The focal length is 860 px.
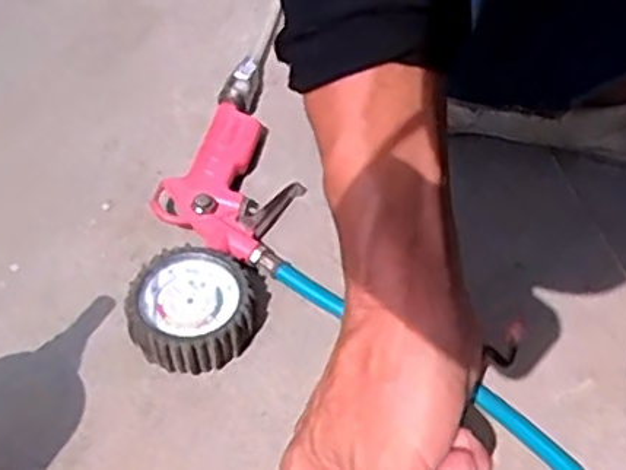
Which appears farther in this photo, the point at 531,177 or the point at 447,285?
the point at 531,177

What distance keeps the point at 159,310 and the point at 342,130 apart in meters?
0.19

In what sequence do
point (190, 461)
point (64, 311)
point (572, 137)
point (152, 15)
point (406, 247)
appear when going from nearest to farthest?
point (406, 247), point (190, 461), point (64, 311), point (572, 137), point (152, 15)

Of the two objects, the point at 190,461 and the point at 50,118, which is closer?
the point at 190,461

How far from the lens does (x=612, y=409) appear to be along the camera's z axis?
1.558 ft

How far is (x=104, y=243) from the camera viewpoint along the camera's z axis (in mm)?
544

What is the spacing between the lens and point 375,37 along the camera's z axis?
1.102 ft

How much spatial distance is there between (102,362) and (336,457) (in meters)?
0.21

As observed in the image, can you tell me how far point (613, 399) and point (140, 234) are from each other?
11.92 inches

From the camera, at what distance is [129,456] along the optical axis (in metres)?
0.45

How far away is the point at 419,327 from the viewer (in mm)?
323

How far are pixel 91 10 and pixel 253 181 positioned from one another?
22.6 centimetres

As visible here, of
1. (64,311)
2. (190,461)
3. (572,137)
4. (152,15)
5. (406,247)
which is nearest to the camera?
(406,247)

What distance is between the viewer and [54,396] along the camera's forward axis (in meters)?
0.48

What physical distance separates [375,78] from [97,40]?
0.39 meters

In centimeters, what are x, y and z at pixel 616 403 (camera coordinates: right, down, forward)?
(17.0, 9.5, 47.8)

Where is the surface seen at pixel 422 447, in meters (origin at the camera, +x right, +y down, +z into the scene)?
(0.040, 0.078, 0.312)

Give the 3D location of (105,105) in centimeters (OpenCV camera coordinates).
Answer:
(-14.8, -9.2, 61.6)

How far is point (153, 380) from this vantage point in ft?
1.59

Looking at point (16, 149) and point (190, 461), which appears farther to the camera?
point (16, 149)

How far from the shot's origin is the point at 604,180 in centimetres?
58.0

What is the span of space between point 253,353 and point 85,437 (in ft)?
0.33

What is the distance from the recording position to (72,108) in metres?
0.61
